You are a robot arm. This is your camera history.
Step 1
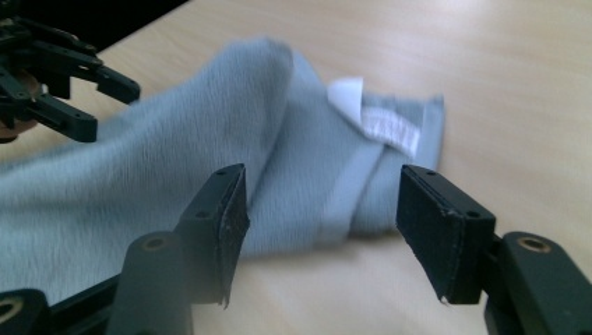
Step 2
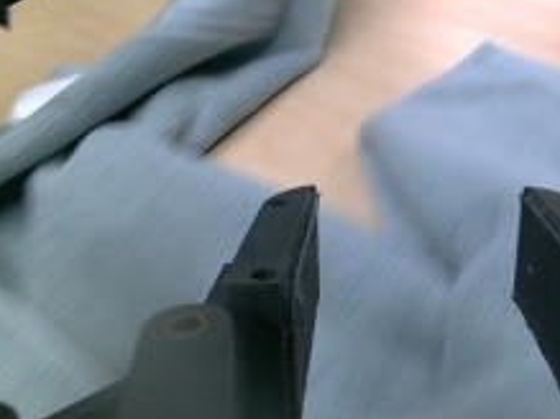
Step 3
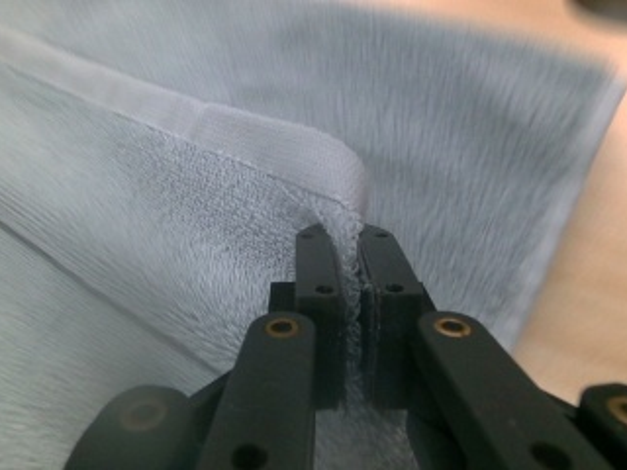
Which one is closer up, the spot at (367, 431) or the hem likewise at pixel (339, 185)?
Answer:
spot at (367, 431)
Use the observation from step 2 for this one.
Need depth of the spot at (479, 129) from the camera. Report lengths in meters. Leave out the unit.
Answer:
0.282
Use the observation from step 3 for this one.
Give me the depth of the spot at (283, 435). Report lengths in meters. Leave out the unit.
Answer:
0.049
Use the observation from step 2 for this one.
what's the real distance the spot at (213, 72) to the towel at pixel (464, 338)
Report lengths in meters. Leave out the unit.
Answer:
0.231
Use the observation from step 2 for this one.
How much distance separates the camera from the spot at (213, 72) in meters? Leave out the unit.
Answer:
0.354
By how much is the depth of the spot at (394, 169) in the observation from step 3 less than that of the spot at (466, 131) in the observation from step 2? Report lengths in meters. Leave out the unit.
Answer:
0.149
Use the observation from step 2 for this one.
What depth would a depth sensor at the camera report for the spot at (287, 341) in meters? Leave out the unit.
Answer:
0.077
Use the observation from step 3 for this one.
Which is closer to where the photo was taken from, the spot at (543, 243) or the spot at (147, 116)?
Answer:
spot at (543, 243)
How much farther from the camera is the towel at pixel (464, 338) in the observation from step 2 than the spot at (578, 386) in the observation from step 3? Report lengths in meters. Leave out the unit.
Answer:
0.085
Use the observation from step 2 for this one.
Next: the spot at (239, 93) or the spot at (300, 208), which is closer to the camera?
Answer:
spot at (300, 208)
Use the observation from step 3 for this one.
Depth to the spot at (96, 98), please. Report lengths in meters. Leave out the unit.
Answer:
0.181
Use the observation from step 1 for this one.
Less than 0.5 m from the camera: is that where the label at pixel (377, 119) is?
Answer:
yes
